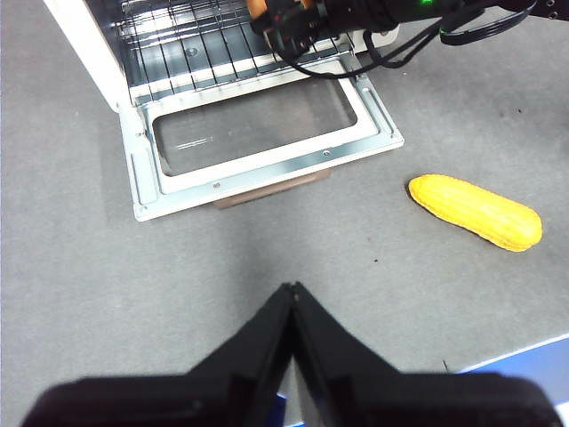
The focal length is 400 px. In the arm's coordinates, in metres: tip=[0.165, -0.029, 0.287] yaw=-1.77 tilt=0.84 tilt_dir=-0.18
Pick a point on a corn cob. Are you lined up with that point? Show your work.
Corn cob: pixel (476, 213)
Spot straight below the gripper: (303, 390)
Error right in the picture ≈ 0.178 m
Error up in the picture ≈ 0.158 m
Picture right, in the arm's axes = (cos(yaw), sin(yaw)) = (cos(-1.77), sin(-1.77)) = (-0.198, -0.980)
Picture up, in the arm's axes = (-sin(yaw), cos(yaw)) = (0.980, -0.198)
Move = error right × picture right + error up × picture up = 0.178 × (-0.198, -0.980) + 0.158 × (0.980, -0.198) = (0.120, -0.206) m
New position = tip + move = (0.165, -0.029) + (0.120, -0.206) = (0.285, -0.235) m
Length of the move = √(0.120² + (-0.206)²) = 0.238 m
Lined up (within 0.02 m)? 0.238 ≥ 0.02, so no
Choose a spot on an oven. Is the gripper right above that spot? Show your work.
Oven: pixel (89, 44)
Spot straight below the gripper: (303, 390)
Error right in the picture ≈ -0.204 m
Error up in the picture ≈ 0.306 m
Picture right, in the arm's axes = (cos(yaw), sin(yaw)) = (cos(-1.77), sin(-1.77)) = (-0.198, -0.980)
Picture up, in the arm's axes = (-sin(yaw), cos(yaw)) = (0.980, -0.198)
Move = error right × picture right + error up × picture up = -0.204 × (-0.198, -0.980) + 0.306 × (0.980, -0.198) = (0.340, 0.139) m
New position = tip + move = (0.165, -0.029) + (0.340, 0.139) = (0.505, 0.110) m
Length of the move = √(0.340² + 0.139²) = 0.367 m
Lined up (within 0.02 m)? 0.367 ≥ 0.02, so no
